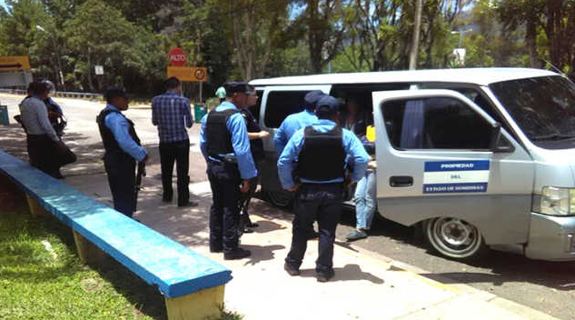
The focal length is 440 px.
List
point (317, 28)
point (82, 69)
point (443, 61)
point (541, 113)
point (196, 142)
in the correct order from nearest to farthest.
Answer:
point (541, 113) < point (196, 142) < point (317, 28) < point (443, 61) < point (82, 69)

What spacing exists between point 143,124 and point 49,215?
47.1 ft

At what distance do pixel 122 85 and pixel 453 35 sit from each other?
31.2m

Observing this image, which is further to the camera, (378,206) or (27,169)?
(27,169)

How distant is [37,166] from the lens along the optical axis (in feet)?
23.4

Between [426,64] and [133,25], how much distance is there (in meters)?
26.6

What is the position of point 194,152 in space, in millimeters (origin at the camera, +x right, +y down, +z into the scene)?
(-2528, -210, 11918)

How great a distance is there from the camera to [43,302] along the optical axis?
11.5 ft

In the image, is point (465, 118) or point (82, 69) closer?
point (465, 118)

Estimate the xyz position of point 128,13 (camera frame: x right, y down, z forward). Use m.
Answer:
(-15.14, -13.96, 41.62)

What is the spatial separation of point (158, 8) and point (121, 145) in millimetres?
41910

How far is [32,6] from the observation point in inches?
2060

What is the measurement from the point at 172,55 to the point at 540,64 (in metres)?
11.9

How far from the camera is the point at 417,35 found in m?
16.0

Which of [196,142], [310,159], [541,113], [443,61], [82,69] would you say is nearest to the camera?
[310,159]

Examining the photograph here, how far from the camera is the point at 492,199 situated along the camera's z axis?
4.19 meters

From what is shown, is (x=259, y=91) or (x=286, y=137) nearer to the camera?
(x=286, y=137)

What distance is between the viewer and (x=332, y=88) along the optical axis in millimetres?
5632

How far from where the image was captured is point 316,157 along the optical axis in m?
3.67

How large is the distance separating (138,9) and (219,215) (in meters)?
42.9

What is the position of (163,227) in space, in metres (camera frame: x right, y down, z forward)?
(-1.59, 0.87, 5.57)

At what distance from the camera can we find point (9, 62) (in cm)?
1963

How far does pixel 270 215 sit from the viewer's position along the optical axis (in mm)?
6540
